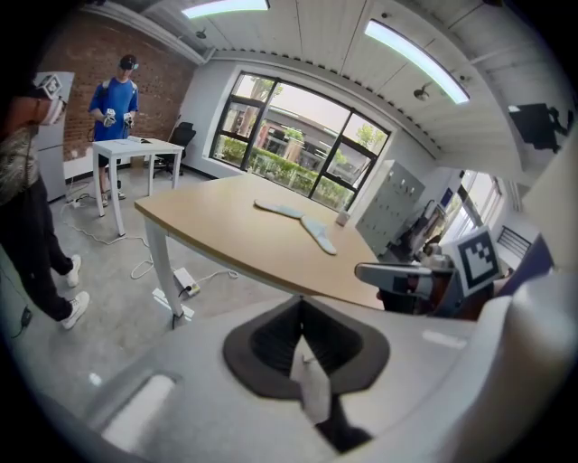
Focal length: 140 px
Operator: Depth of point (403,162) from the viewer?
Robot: about 2067 mm
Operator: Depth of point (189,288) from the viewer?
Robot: about 724 mm
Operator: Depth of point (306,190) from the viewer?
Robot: about 2843 mm
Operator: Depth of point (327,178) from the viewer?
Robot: about 2713 mm
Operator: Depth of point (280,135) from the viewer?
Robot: about 2427 mm
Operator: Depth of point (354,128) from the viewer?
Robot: about 2196 mm
